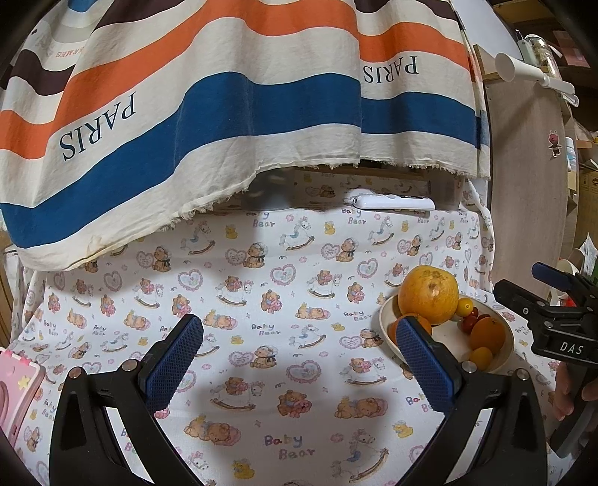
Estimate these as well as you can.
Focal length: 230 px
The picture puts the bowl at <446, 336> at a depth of 0.240 metres.
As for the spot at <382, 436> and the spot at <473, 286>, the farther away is the spot at <473, 286>.
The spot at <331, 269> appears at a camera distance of 0.340 metres.
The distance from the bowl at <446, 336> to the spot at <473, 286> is 0.270 metres.
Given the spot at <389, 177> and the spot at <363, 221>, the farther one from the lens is the spot at <389, 177>.
